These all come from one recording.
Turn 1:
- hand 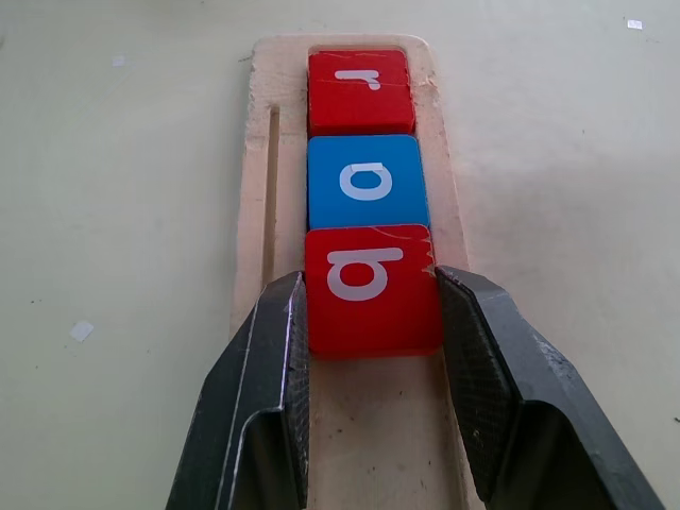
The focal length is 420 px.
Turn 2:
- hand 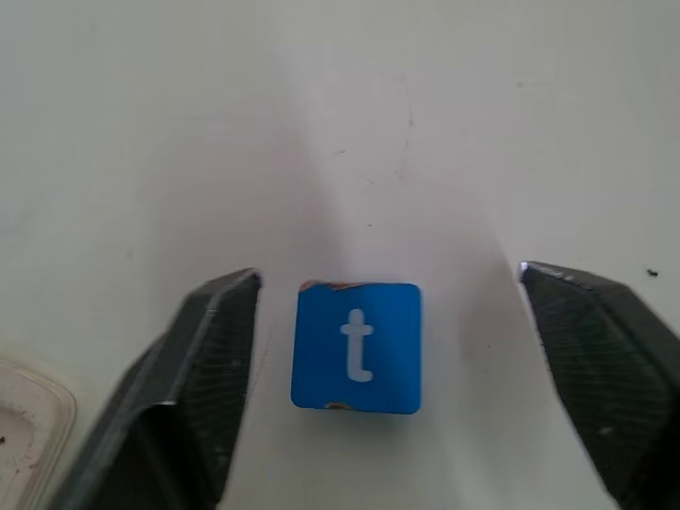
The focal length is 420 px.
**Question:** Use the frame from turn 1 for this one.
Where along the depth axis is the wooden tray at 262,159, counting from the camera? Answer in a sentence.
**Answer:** Measured from the camera, the wooden tray at 262,159 is 0.122 meters away.

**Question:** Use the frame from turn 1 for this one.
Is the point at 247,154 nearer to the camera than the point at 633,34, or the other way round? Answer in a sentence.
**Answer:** Between the point at 633,34 and the point at 247,154, the lens is nearest to the point at 247,154.

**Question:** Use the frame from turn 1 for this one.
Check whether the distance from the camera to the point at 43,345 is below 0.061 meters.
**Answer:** no

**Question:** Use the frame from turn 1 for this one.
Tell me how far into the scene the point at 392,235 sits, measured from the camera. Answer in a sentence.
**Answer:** Relative to the camera, the point at 392,235 sits at a depth of 0.098 meters.

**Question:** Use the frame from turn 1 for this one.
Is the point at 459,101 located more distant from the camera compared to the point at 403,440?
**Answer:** yes

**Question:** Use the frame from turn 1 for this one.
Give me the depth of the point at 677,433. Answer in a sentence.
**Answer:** The photo places the point at 677,433 at a depth of 0.096 meters.

